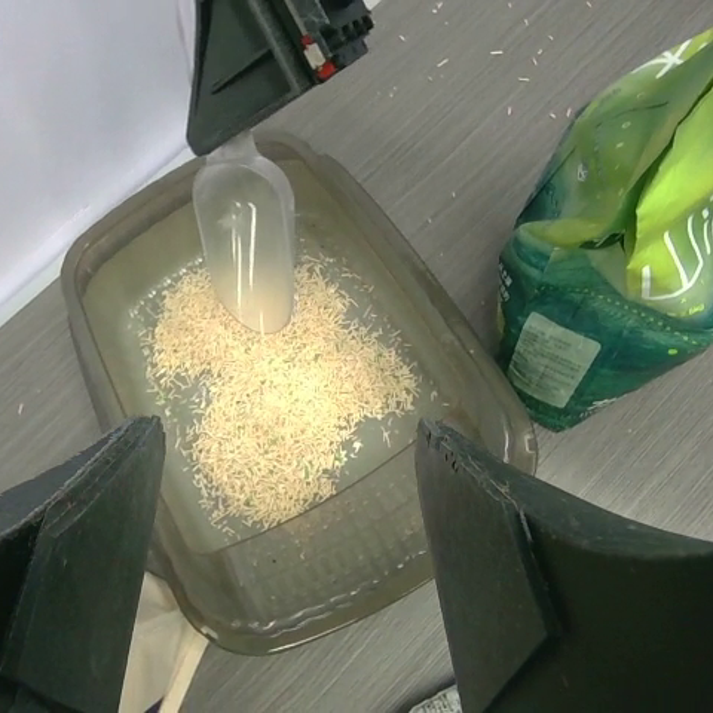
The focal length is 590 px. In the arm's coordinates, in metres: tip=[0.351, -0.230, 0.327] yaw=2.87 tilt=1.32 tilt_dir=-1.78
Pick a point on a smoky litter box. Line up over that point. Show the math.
Smoky litter box: at (262, 585)
Going straight down, the gripper lands at: (374, 544)
Gap right in the image ≈ -0.070 m
Gap up in the image ≈ -0.023 m
Image right, in the arm's axes = (cos(yaw), sin(yaw)) = (cos(2.87), sin(2.87)) = (-0.963, 0.268)
Image up, in the arm's axes = (-sin(yaw), cos(yaw)) = (-0.268, -0.963)
Move = gap right * image right + gap up * image up = -0.070 * (-0.963, 0.268) + (-0.023) * (-0.268, -0.963) = (0.074, 0.003) m
New position = tip + move = (0.351, -0.230) + (0.074, 0.003) = (0.425, -0.227) m
Length of the move = sqrt(0.074^2 + 0.003^2) = 0.074 m
Lined up already (within 0.02 m)? 0.074 >= 0.02, so no
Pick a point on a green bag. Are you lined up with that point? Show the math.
Green bag: at (637, 253)
Going straight down, the gripper lands at: (374, 544)
Gap right in the image ≈ 0.135 m
Gap up in the image ≈ 0.104 m
Image right, in the arm's axes = (cos(yaw), sin(yaw)) = (cos(2.87), sin(2.87)) = (-0.963, 0.268)
Image up, in the arm's axes = (-sin(yaw), cos(yaw)) = (-0.268, -0.963)
Move = gap right * image right + gap up * image up = 0.135 * (-0.963, 0.268) + 0.104 * (-0.268, -0.963) = (-0.158, -0.064) m
New position = tip + move = (0.351, -0.230) + (-0.158, -0.064) = (0.193, -0.294) m
Length of the move = sqrt((-0.158)^2 + (-0.064)^2) = 0.170 m
Lined up (within 0.02 m)? 0.170 >= 0.02, so no
